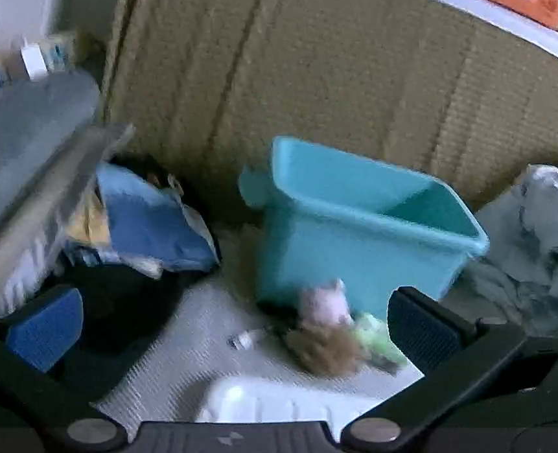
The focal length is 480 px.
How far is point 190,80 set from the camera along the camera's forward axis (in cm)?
65.6

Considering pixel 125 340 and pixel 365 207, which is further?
pixel 365 207

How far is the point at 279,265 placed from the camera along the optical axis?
0.526 m

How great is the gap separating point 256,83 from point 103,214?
0.314m

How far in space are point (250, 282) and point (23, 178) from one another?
303mm

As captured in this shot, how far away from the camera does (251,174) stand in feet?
1.899

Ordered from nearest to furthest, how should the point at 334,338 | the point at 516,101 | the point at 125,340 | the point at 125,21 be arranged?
the point at 125,340 → the point at 334,338 → the point at 125,21 → the point at 516,101

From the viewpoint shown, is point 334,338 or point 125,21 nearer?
point 334,338

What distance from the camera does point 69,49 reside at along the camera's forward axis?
2.141ft

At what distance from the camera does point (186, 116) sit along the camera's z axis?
0.676m

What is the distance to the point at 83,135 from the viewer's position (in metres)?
0.528

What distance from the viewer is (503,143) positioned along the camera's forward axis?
0.751 meters

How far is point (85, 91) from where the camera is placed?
23.01 inches

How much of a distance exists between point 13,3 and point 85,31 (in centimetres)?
12.8

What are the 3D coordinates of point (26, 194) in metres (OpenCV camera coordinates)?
(-0.248, -0.028, 0.431)

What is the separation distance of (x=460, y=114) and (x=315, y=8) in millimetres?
285

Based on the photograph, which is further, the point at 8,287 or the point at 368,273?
the point at 368,273

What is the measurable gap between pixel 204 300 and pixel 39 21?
0.482 metres

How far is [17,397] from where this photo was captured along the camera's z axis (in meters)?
0.066

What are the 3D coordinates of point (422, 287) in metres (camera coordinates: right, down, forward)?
(0.166, 0.073, 0.544)

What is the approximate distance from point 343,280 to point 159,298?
0.200 metres

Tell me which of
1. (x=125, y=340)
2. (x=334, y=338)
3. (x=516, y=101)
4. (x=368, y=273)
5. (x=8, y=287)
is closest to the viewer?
(x=8, y=287)

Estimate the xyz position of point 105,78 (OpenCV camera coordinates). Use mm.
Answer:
(-245, -207, 634)
